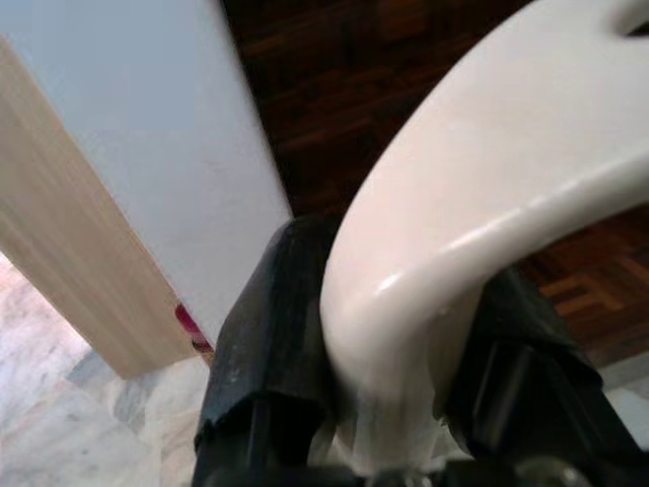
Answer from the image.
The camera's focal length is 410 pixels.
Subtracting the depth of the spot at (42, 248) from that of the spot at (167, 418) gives 14.1 cm.
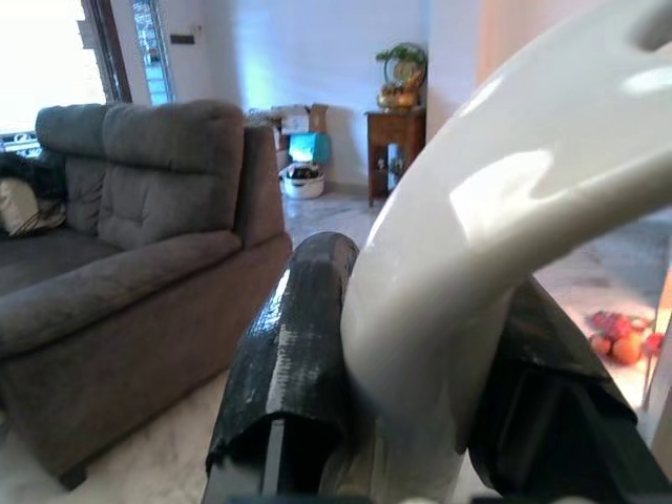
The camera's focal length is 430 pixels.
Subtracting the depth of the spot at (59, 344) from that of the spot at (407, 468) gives -87.0 cm.
